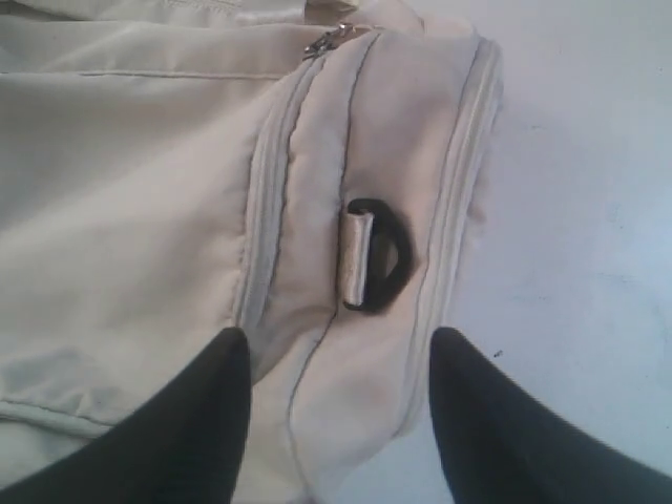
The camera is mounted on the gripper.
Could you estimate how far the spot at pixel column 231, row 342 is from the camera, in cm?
10.8 cm

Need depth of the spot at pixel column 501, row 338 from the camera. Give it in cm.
36.6 cm

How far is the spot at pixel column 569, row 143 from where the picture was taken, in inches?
16.6 in

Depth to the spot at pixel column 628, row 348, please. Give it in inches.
14.4 in

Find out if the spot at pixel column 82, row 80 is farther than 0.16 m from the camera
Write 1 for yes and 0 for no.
1

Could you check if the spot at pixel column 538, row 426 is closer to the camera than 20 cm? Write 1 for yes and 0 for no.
1

